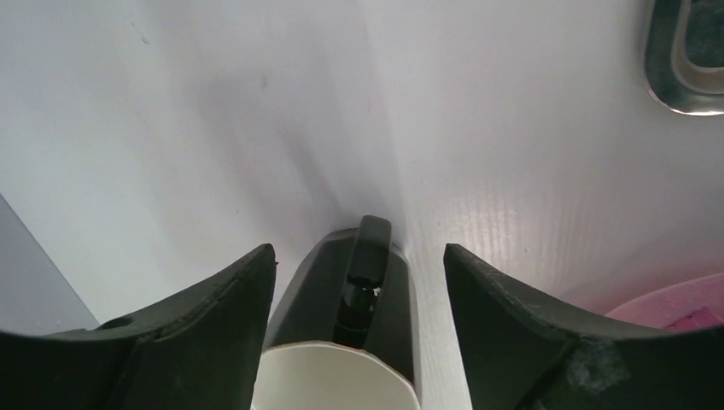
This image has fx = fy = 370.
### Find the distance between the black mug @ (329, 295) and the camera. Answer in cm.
17.9

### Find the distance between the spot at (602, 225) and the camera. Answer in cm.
22.8

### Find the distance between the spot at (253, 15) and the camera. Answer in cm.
19.4

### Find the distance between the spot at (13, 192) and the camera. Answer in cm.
28.2

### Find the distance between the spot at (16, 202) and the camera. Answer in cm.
28.7

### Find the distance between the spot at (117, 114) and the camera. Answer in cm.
23.5

